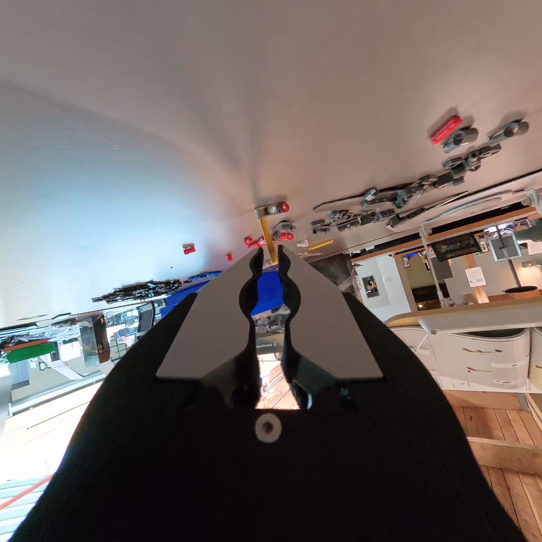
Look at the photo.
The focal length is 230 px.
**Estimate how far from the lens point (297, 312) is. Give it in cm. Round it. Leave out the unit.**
9

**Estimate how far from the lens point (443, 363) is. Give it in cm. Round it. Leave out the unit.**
42

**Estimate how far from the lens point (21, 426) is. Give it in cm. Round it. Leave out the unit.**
420

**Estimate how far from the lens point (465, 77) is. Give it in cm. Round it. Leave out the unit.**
8

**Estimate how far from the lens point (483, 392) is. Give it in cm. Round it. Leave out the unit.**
360

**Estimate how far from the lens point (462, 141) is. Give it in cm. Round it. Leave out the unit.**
12

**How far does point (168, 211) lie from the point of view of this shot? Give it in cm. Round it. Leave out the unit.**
13

